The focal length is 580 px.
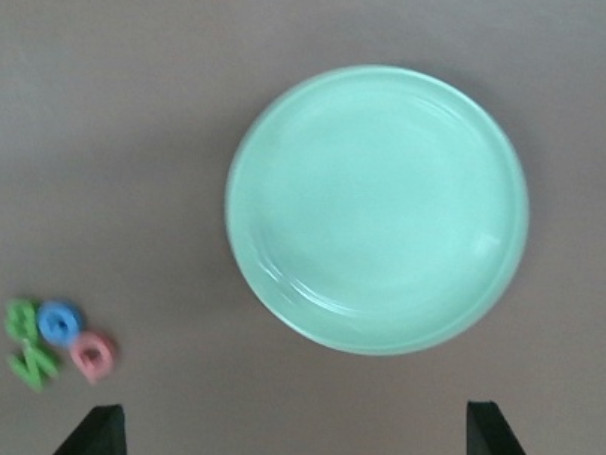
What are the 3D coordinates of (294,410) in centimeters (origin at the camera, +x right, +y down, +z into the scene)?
(-0.7, 14.4, 46.4)

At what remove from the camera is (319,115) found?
1.279 feet

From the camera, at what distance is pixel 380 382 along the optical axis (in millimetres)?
448

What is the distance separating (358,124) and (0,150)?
0.858 ft

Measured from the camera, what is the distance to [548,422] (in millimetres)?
441

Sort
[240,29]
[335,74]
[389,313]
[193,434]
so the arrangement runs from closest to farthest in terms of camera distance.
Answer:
[335,74] → [240,29] → [389,313] → [193,434]

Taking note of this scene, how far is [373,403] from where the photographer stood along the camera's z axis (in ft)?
1.489

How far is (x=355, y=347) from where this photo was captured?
0.415 m

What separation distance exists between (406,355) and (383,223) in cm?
10.6

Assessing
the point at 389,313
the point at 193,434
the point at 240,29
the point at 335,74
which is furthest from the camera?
the point at 193,434

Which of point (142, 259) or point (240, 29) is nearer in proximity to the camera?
point (240, 29)

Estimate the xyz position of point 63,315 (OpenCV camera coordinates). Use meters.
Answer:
(-0.184, 0.067, 0.459)

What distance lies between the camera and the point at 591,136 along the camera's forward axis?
0.377 m

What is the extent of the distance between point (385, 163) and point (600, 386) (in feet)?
0.775

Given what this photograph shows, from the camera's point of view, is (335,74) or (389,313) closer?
(335,74)

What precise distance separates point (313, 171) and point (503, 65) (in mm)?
146

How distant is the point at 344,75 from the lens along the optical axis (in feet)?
1.188

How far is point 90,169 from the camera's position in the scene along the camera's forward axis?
426 millimetres

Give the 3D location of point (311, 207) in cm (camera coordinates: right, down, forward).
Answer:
(0.7, -1.5, 41.1)

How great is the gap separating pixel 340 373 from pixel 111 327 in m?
0.181

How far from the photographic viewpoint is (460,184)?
0.393 m

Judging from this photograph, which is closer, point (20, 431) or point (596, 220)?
point (596, 220)

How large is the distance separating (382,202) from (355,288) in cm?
6.7
